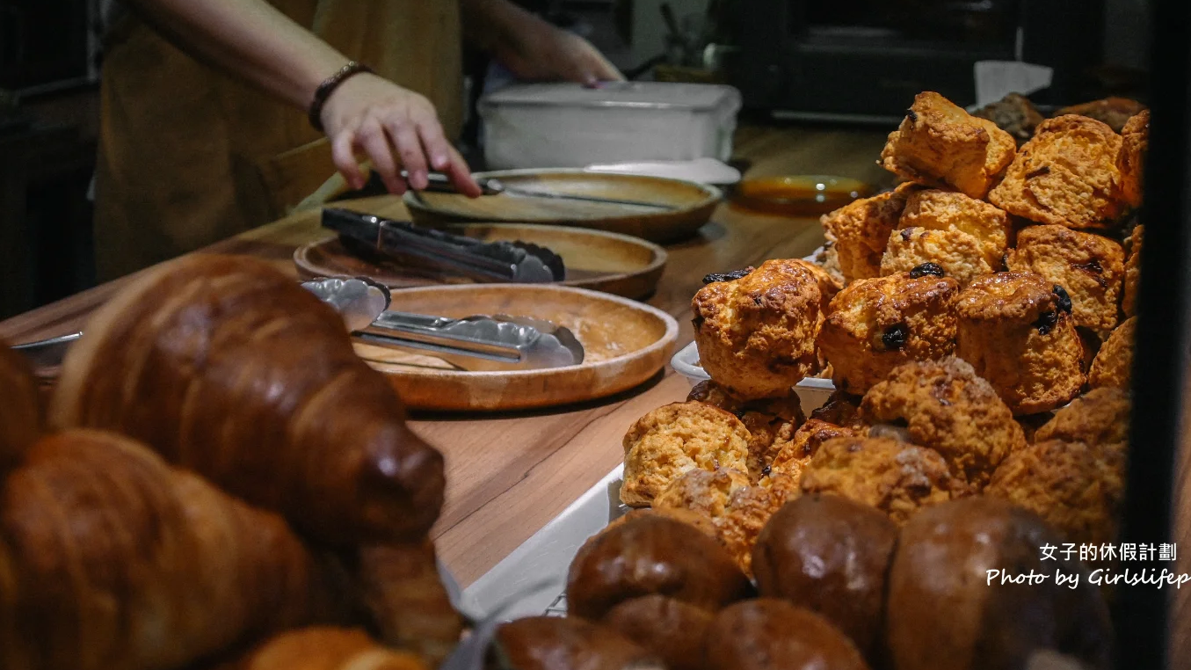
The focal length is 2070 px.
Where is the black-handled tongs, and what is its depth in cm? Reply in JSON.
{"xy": [443, 250], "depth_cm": 137.5}
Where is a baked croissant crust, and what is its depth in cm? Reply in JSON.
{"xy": [254, 397], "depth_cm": 68.0}
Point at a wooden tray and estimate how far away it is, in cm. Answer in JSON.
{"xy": [573, 247], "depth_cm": 147.5}
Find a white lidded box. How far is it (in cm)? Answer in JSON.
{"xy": [606, 123], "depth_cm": 181.9}
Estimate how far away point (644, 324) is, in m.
1.234
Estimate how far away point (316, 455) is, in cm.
67.8
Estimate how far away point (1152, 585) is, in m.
0.655
